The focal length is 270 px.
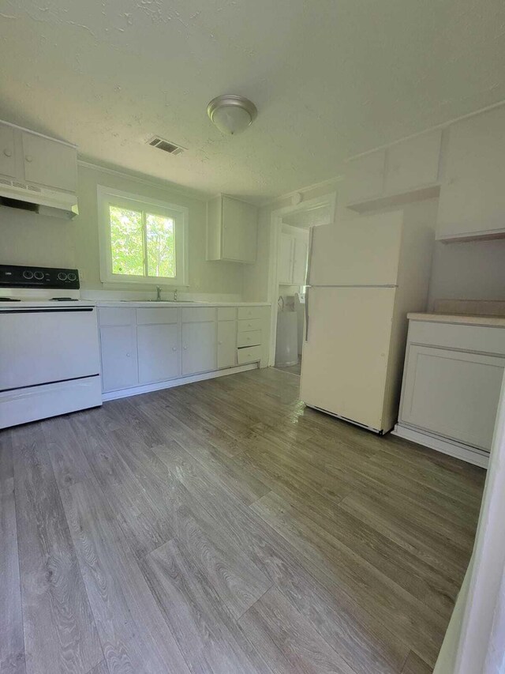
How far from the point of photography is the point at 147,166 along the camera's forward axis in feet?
9.55

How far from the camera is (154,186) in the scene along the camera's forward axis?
133 inches

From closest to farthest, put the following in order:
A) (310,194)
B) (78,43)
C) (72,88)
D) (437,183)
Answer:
(78,43)
(72,88)
(437,183)
(310,194)

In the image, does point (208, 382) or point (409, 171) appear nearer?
point (409, 171)

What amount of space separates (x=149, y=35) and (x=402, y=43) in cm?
134

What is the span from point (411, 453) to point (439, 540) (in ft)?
2.51

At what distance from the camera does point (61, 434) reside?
2064 mm

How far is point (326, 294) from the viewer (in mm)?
2385

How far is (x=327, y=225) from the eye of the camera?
2273mm

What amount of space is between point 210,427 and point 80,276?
2187 mm

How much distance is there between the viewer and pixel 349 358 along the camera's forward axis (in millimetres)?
2273

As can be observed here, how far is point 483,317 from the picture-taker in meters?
1.79

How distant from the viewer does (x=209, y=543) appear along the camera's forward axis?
3.93ft

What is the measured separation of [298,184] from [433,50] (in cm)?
190

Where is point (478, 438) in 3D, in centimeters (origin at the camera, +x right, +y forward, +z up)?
(148, 178, -66)

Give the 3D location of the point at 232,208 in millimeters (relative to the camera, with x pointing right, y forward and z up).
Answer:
(-281, 3816, 1788)

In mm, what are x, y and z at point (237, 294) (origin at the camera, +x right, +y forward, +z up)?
(-253, 4488, 701)

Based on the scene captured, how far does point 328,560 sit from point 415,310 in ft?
6.26

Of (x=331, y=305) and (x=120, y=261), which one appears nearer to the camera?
(x=331, y=305)

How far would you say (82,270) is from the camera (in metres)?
2.97

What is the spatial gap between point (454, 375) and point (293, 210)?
2.76 m

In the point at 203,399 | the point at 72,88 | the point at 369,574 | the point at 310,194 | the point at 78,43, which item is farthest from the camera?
the point at 310,194

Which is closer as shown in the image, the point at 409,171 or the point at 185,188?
the point at 409,171
